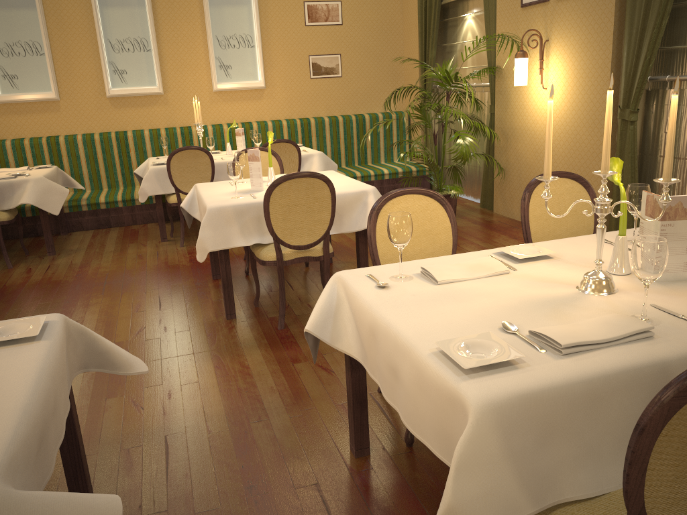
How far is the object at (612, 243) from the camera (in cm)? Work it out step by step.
Edge pixels: (604, 242), (631, 243)
Real span ≈ 10.5 cm
Span in pixels = √((631 − 604)² + (243 − 242)²) = 27 px
Focal length ≈ 590 px
Depth = focal length × real span ÷ span in pixels = 590 × 10.5 ÷ 27 = 229.4 cm
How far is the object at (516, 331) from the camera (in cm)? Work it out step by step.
Edge pixels: (501, 323), (546, 350)
Real span ≈ 13.4 cm
Span in pixels = √((546 − 501)² + (350 − 323)²) = 52 px
Depth = focal length × real span ÷ span in pixels = 590 × 13.4 ÷ 52 = 152.0 cm
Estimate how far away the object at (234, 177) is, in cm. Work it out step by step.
Edge pixels: (234, 157), (237, 198)
Real span ≈ 26.0 cm
Span in pixels = √((237 − 234)² + (198 − 157)²) = 41 px
Depth = focal length × real span ÷ span in pixels = 590 × 26.0 ÷ 41 = 374.1 cm
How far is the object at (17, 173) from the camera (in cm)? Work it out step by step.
Edge pixels: (6, 174), (28, 173)
Real span ≈ 21.2 cm
Span in pixels = √((28 − 6)² + (174 − 173)²) = 22 px
Depth = focal length × real span ÷ span in pixels = 590 × 21.2 ÷ 22 = 568.5 cm
